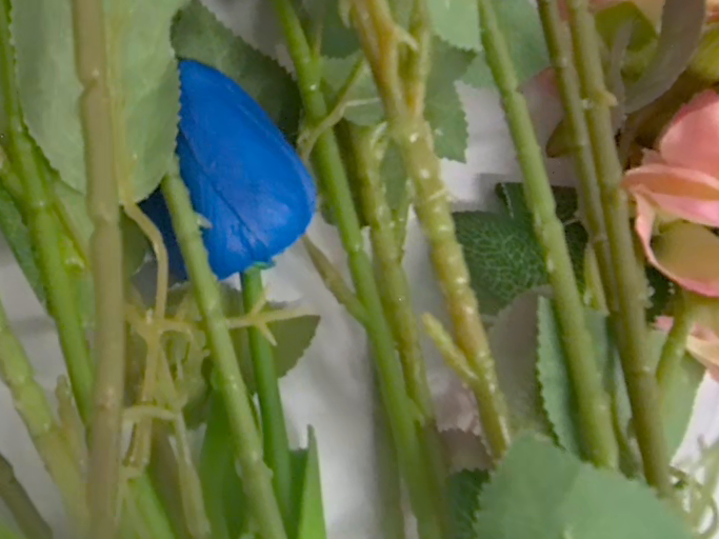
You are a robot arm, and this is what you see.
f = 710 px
point (491, 36) depth - 6.7in
point (56, 155) distance from lens - 4.2in
point (541, 311) distance to camera - 6.6in
camera range gap point (681, 320) over point (407, 375) - 1.0in
